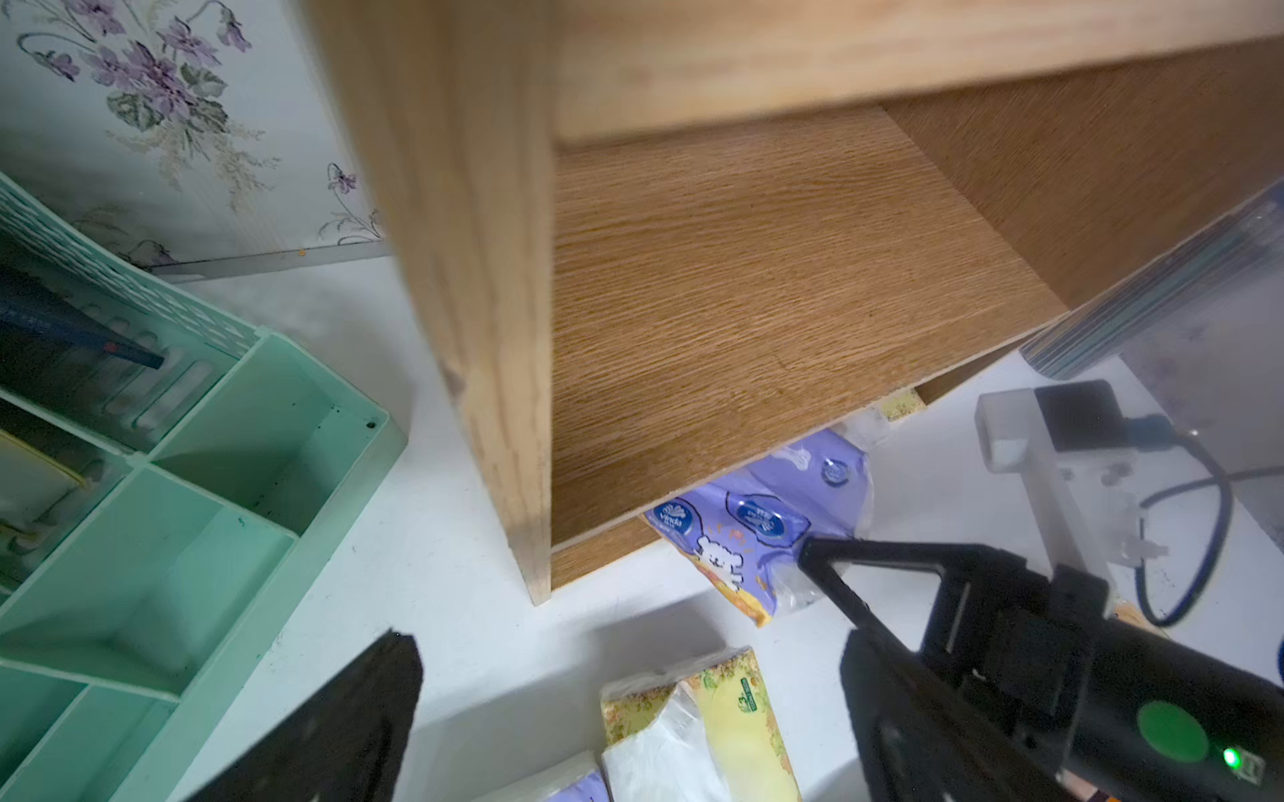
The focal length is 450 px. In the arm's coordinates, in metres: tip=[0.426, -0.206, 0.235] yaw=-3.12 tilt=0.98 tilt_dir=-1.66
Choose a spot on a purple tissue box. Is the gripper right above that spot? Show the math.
Purple tissue box: at (756, 520)
Going straight down, the gripper lands at: (577, 657)
Error right in the picture ~ 0.092 m
Error up in the picture ~ 0.063 m
Picture right, in the arm's axes = (cos(yaw), sin(yaw)) = (cos(-3.12), sin(-3.12)) = (-1.000, -0.022)
Picture up, in the arm's axes = (-sin(yaw), cos(yaw)) = (0.022, -1.000)
Move = error right * picture right + error up * picture up = 0.092 * (-1.000, -0.022) + 0.063 * (0.022, -1.000) = (-0.091, -0.065) m
Goal = tip + move = (0.426, -0.206) + (-0.091, -0.065) = (0.335, -0.271) m
Distance to move = sqrt((-0.091)**2 + (-0.065)**2) = 0.112 m
Lined up (within 0.02 m)? 0.112 >= 0.02, so no
